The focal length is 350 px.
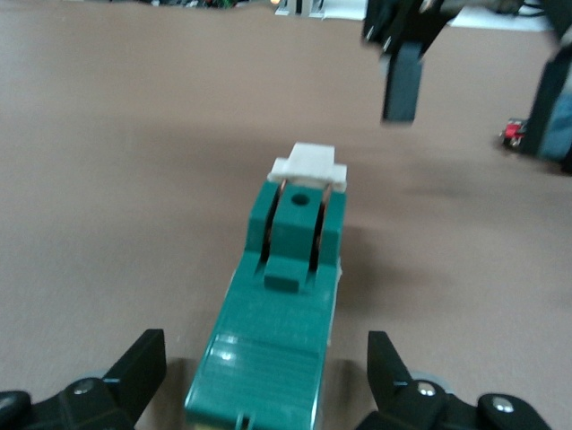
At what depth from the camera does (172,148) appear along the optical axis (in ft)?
0.915

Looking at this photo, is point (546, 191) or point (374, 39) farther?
point (546, 191)

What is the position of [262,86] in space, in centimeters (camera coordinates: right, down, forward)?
(-2.5, -13.7, 37.2)

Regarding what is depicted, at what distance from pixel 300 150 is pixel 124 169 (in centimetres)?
14.4

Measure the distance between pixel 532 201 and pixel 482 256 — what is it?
0.253 ft

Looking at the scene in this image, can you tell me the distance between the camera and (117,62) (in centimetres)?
41.3

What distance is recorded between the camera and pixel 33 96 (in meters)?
0.341

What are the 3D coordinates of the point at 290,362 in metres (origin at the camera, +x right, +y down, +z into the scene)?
(0.001, 0.052, 0.122)

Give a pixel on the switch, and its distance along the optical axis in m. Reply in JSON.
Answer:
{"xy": [281, 306], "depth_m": 0.138}

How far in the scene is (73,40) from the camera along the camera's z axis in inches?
18.38

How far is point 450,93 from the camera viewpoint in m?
0.373

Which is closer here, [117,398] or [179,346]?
[117,398]

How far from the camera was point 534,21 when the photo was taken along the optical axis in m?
0.610

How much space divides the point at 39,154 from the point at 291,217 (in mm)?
230

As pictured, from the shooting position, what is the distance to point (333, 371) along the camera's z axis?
15.1cm

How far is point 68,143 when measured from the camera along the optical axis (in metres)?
0.282

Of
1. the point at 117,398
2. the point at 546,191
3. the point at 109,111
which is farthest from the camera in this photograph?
the point at 109,111

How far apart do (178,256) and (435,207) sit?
0.554 feet

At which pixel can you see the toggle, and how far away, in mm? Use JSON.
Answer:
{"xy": [310, 165], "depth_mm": 181}
